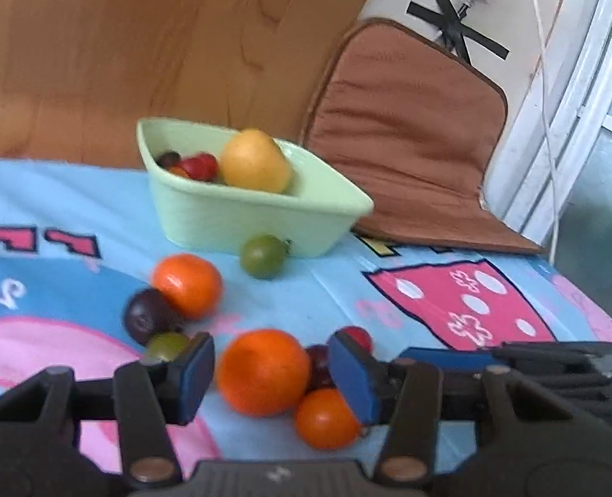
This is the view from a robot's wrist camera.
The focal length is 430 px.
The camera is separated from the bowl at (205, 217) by 0.26 m.
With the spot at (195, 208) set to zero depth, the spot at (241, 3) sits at 0.11 m.
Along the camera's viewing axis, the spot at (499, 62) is 0.58 m out.
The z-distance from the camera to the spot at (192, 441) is 0.16 m.
